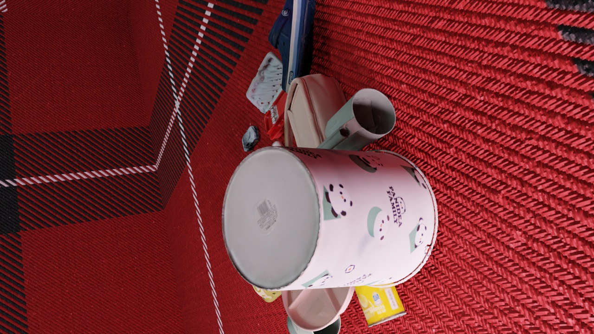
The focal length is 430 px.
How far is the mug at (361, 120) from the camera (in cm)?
72.0
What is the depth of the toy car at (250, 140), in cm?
125.5
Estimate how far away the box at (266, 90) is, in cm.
103.7
